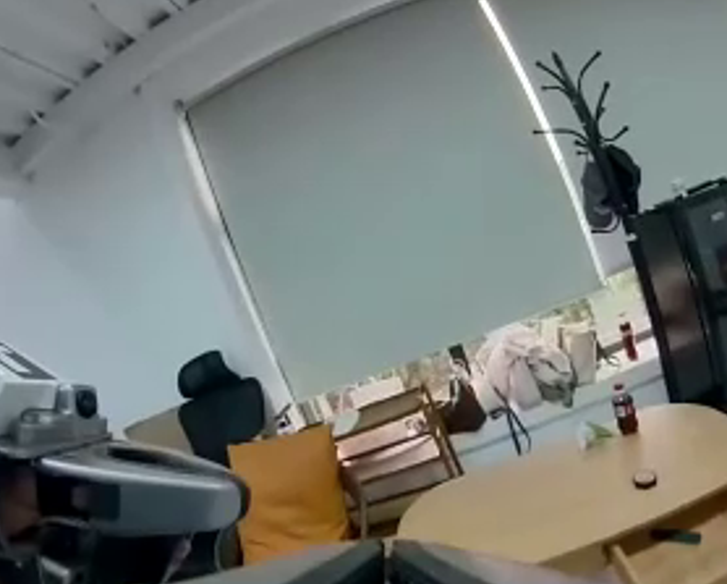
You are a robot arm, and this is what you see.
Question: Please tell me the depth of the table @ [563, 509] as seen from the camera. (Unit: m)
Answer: 0.797 meters

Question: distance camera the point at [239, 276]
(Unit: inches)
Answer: 83.0 inches

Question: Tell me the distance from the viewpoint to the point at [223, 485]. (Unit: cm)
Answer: 17.4 centimeters

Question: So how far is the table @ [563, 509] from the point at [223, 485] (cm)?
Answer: 94.0 centimeters

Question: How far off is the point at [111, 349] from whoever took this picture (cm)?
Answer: 201.9 centimeters

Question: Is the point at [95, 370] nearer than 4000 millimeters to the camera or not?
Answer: yep

